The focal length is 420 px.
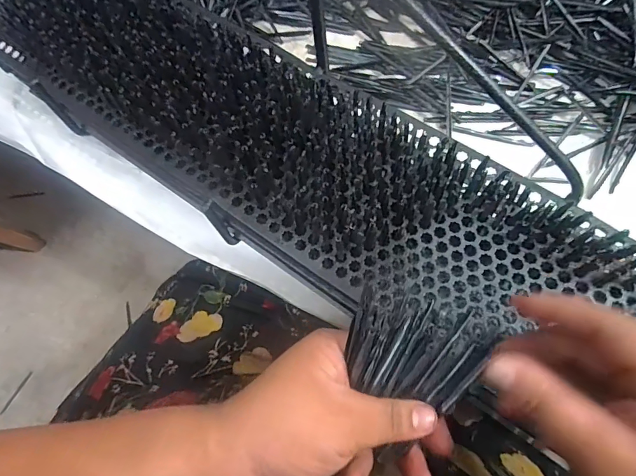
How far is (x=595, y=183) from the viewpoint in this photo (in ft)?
1.229

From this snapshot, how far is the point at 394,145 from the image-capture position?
0.311 meters

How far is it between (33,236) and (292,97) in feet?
2.922

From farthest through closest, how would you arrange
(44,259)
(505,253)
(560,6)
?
(44,259), (560,6), (505,253)

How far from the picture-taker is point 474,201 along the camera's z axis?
292mm

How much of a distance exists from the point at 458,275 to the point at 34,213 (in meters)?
1.062

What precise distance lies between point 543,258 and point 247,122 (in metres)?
0.230

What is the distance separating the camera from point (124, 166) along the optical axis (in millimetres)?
444

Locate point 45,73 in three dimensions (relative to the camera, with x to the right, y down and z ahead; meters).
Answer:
(-0.234, -0.143, 0.369)

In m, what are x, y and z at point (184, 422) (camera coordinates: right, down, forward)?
(-0.069, 0.096, 0.221)

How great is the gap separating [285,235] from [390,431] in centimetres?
14.8

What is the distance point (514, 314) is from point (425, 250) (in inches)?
2.77

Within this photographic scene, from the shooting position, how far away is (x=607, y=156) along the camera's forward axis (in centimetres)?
37.7

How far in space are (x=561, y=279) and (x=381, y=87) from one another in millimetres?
260

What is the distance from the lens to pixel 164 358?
0.367 metres

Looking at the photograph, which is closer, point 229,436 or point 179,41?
point 229,436

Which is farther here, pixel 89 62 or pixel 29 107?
pixel 29 107

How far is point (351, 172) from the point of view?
0.996 ft

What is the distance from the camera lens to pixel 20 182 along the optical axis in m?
1.013

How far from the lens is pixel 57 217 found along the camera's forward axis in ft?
3.325

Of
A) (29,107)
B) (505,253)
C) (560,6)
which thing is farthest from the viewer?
(29,107)

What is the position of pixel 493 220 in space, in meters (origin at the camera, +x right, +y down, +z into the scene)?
(0.124, -0.013, 0.288)

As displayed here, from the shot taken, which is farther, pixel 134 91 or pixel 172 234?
pixel 172 234
